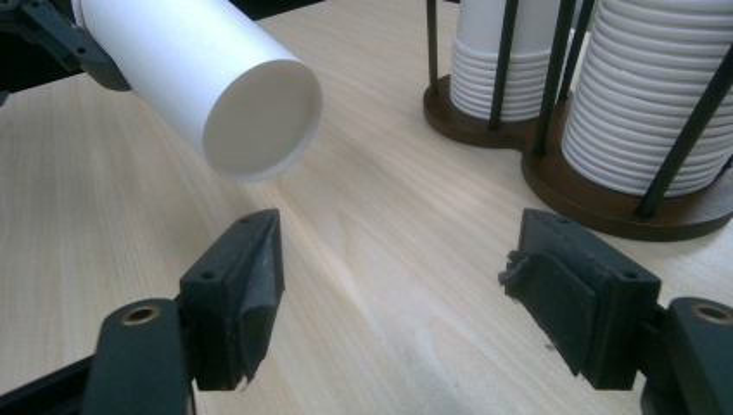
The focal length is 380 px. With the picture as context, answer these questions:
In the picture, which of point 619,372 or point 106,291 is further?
point 106,291

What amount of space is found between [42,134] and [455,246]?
1.312 feet

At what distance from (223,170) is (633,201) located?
19.4cm

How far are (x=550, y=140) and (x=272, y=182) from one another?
17.9 cm

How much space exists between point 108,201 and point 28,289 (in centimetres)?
7.2

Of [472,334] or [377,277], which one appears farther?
[377,277]

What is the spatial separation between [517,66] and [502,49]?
0.061 ft

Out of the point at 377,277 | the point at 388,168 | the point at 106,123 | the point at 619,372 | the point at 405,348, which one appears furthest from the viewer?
the point at 106,123

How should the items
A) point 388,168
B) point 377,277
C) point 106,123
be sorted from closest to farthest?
point 377,277, point 388,168, point 106,123

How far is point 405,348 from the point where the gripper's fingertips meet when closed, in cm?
6.9

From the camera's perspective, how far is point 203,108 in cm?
12.6

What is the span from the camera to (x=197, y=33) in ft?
0.43

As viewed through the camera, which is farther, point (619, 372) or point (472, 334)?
point (472, 334)

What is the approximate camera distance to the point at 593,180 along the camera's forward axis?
19.9cm

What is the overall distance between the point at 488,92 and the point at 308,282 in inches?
6.49

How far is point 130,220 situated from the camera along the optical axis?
0.24 m

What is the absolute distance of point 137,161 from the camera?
0.29 meters

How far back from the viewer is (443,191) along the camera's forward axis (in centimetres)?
22.6

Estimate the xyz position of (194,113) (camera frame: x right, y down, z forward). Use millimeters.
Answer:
(-59, -32, 128)

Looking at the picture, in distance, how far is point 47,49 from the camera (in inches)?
6.23

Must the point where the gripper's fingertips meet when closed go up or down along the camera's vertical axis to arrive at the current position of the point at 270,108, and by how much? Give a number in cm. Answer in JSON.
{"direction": "up", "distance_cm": 4.4}

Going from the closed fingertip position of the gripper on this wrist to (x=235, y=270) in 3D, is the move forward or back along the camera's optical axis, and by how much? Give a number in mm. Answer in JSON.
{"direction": "back", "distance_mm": 53}

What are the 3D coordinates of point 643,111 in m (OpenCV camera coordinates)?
(0.123, -0.042, 0.165)

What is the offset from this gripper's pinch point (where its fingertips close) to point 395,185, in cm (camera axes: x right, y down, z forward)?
(0.9, -2.0, 12.2)

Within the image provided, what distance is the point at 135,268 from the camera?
208mm

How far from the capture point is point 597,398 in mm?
133

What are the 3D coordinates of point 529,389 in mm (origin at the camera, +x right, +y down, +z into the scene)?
(61, 68, 140)
